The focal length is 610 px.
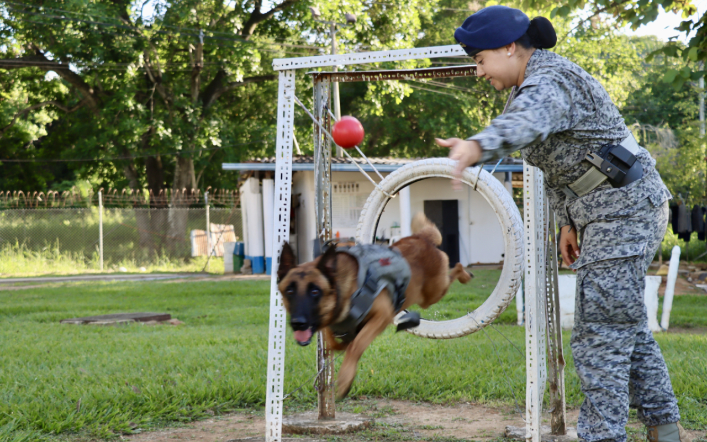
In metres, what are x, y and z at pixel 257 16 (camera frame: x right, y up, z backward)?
(-3.16, 6.70, -20.02)

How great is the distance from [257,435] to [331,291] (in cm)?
237

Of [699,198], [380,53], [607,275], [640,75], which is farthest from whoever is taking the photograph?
[640,75]

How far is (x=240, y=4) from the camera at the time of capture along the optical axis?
19.0 metres

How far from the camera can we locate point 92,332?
7.54m

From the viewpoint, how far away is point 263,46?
64.4 feet

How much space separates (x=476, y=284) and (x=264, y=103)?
14.5 metres

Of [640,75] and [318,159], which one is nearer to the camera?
[318,159]

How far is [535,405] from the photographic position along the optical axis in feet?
11.4

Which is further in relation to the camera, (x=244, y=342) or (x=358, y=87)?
(x=358, y=87)

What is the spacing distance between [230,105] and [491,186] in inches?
865

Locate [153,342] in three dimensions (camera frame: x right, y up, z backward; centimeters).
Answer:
(-217, -132, -661)

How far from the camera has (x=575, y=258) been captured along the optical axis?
3070mm

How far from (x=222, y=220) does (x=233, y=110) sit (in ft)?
17.0

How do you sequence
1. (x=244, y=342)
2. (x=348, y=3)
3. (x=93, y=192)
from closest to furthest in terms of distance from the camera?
1. (x=244, y=342)
2. (x=348, y=3)
3. (x=93, y=192)

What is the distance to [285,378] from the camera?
16.4ft

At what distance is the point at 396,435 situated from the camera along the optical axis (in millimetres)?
3939

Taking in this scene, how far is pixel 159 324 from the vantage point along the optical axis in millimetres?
8305

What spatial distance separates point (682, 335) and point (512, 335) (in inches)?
73.3

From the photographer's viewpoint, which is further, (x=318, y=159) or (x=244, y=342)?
(x=244, y=342)

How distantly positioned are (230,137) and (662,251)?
13611mm

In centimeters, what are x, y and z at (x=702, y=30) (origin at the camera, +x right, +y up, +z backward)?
(309, 169, -542)

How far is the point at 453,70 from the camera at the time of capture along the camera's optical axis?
3.69 meters
